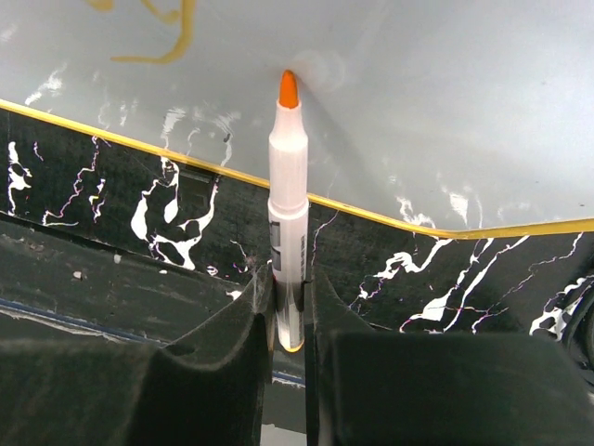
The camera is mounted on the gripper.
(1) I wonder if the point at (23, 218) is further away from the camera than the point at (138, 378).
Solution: yes
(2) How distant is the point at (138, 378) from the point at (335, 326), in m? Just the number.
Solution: 0.059
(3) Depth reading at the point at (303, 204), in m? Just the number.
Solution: 0.102
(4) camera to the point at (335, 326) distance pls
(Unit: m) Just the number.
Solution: 0.087
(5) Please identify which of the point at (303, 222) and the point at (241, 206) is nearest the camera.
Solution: point at (303, 222)
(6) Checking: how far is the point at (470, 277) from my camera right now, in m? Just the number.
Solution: 0.229
